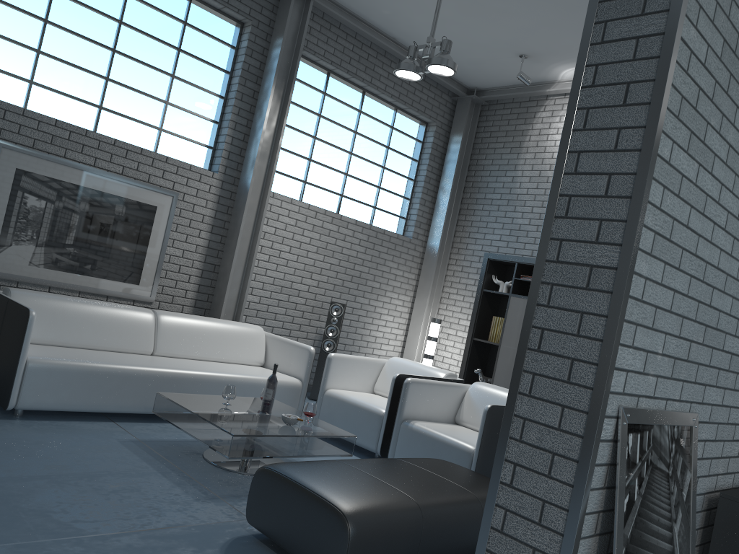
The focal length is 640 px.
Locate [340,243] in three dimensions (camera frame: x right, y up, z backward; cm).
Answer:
(-32, 38, -717)

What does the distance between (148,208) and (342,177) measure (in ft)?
8.01

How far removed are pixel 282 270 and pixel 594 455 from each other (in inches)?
201

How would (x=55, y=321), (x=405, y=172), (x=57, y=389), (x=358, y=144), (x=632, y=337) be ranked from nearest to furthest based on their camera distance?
1. (x=632, y=337)
2. (x=57, y=389)
3. (x=55, y=321)
4. (x=358, y=144)
5. (x=405, y=172)

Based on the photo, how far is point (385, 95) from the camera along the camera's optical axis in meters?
7.43

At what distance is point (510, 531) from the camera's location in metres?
1.97

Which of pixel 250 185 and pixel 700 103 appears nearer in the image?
pixel 700 103

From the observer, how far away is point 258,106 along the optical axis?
19.9 feet

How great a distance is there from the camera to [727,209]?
236cm

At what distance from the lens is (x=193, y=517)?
290 centimetres

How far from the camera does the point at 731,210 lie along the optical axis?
2391mm

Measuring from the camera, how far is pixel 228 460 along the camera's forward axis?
386 cm

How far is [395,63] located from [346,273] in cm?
251

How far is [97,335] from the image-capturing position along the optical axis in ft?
15.1

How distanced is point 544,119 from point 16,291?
19.0 feet

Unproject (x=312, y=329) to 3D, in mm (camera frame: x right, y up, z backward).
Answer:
(-623, -576, -7043)

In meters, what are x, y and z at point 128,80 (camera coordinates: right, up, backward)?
(-2.09, 1.70, -5.54)

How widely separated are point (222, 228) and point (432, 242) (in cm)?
286

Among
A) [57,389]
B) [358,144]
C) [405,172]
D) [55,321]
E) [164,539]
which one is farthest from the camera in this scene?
[405,172]

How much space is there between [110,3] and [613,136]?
486 centimetres

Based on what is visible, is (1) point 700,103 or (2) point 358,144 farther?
(2) point 358,144

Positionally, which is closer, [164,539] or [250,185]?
[164,539]

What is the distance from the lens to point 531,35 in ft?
20.5
